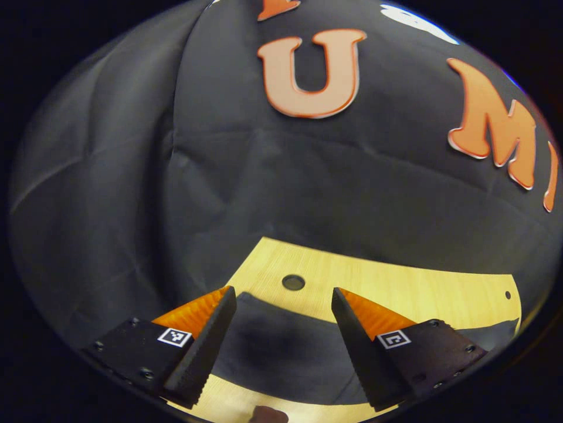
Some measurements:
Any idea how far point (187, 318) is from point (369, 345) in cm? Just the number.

10.6

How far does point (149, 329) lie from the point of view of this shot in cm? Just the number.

6.2

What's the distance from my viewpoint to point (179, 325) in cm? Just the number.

7.9

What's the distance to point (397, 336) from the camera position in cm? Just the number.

5.9

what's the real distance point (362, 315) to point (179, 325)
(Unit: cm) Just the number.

11.4

